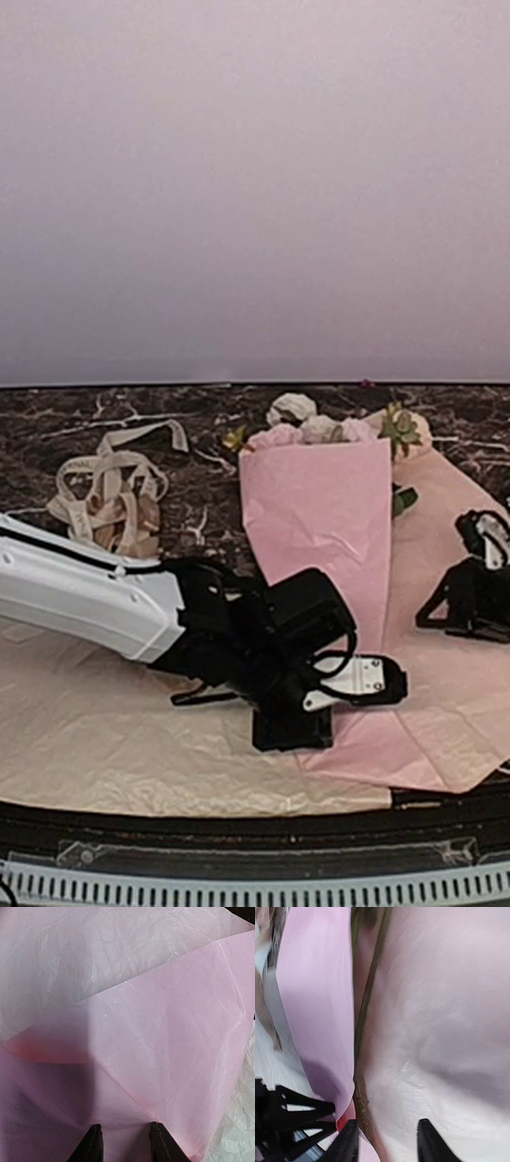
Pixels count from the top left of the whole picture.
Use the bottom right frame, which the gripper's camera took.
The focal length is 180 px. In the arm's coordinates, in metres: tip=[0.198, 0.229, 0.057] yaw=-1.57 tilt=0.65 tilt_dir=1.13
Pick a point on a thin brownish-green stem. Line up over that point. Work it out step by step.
Thin brownish-green stem: at (361, 1022)
Where the gripper would land: (424, 1092)
Error right in the picture ≈ -0.062 m
Error up in the picture ≈ 0.050 m
Picture right, in the arm's axes = (cos(yaw), sin(yaw)) = (cos(-1.57), sin(-1.57)) = (0.001, -1.000)
Picture up, in the arm's axes = (-sin(yaw), cos(yaw)) = (1.000, 0.001)
Move = error right * picture right + error up * picture up = -0.062 * (0.001, -1.000) + 0.050 * (1.000, 0.001) = (0.050, 0.062) m
Goal = tip + move = (0.198, 0.229) + (0.050, 0.062) = (0.248, 0.291) m
Distance to move = sqrt(0.050^2 + 0.062^2) = 0.080 m
Lined up before the move (within 0.02 m)? 0.080 >= 0.02, so no
